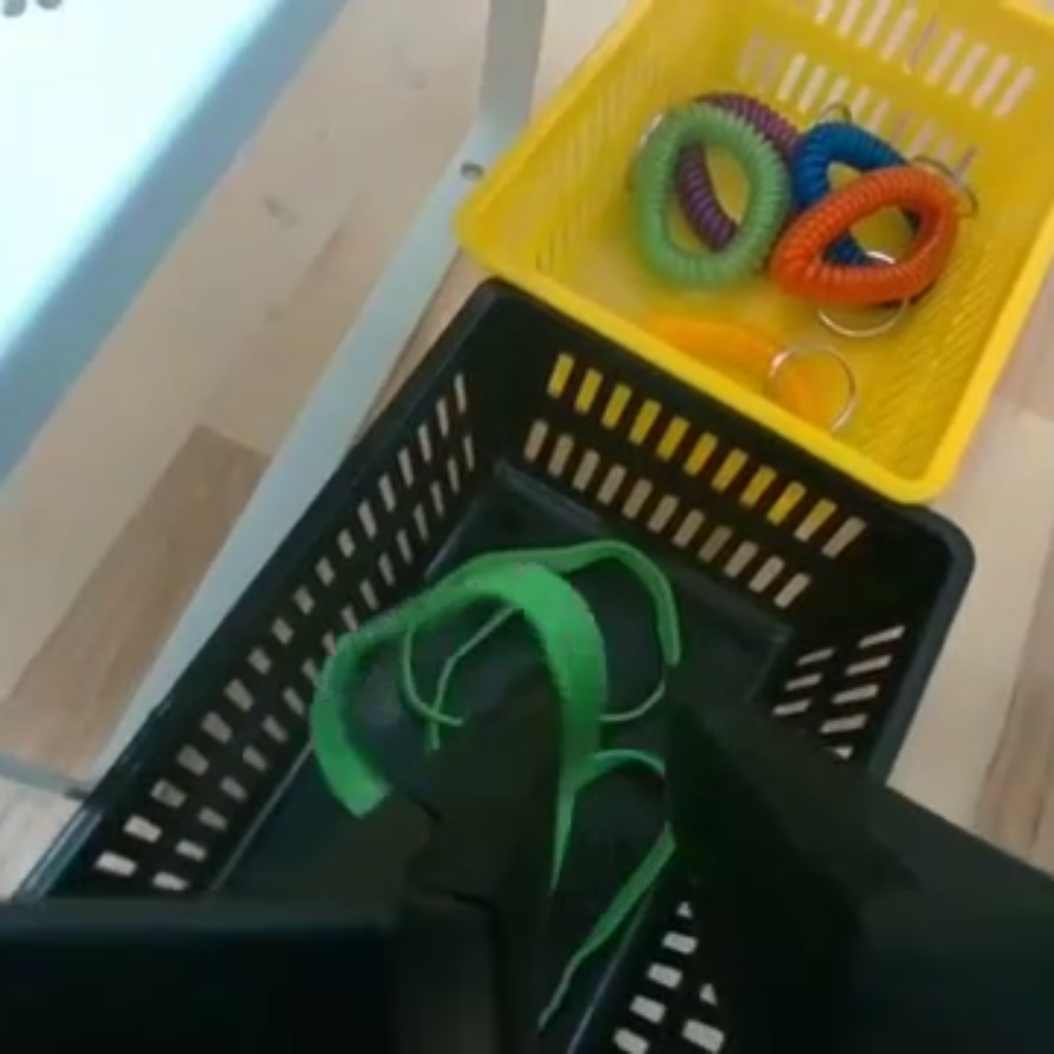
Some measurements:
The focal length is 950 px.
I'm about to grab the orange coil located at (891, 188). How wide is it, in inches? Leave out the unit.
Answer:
1.3
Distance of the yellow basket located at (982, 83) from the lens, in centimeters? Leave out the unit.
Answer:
25.8
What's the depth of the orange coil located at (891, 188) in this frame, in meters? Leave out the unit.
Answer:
0.249
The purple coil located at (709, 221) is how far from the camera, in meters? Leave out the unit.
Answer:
0.263
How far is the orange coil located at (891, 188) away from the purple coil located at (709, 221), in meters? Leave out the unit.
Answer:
0.048
